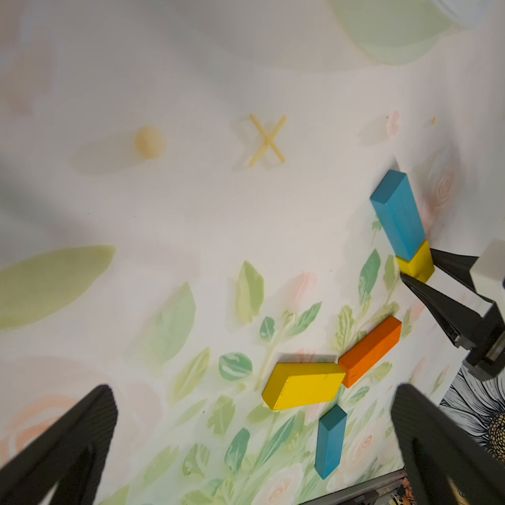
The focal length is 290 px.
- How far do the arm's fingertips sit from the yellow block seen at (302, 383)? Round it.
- Around 15cm, I'd say.
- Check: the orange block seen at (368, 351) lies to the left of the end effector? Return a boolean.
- false
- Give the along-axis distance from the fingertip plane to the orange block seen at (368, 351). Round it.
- Something like 15cm.
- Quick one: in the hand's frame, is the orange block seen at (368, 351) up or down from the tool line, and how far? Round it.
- It's 13cm down in the gripper's frame.
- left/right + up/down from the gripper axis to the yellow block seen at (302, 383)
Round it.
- It's 4cm right and 11cm down.
